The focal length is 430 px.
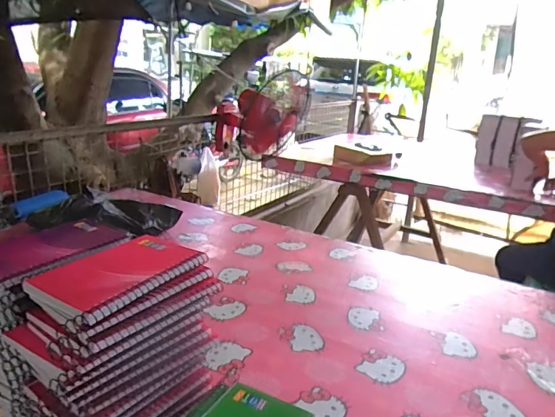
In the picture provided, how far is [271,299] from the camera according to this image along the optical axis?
0.912m

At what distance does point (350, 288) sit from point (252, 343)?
0.297m

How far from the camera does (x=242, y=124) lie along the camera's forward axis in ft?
6.047

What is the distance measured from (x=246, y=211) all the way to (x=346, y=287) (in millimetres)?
1564

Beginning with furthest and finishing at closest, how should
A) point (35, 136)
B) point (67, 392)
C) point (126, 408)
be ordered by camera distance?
point (35, 136) → point (126, 408) → point (67, 392)

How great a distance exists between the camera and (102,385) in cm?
34.3

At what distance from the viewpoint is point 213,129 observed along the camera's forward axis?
2.030 metres

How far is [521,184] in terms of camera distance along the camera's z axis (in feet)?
6.357

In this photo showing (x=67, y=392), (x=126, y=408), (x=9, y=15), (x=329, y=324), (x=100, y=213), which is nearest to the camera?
(x=67, y=392)

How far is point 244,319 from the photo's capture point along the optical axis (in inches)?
33.09

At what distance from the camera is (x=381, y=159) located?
2355 millimetres

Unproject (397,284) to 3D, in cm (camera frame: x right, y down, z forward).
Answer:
(27.9, 17.6, 100.9)

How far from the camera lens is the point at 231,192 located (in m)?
2.328

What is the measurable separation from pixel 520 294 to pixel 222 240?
0.759m

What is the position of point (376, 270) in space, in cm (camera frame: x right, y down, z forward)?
(24.3, 15.2, 106.6)

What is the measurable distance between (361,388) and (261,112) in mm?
1387

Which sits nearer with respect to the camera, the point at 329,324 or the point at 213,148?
the point at 329,324

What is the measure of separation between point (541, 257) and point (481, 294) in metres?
0.862

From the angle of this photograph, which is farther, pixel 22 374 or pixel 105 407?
pixel 22 374

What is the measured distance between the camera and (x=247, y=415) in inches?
14.37

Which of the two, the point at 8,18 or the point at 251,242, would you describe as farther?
the point at 8,18

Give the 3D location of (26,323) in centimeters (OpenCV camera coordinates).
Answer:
(-21.2, 9.7, 36.9)

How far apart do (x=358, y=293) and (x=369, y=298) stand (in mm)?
26
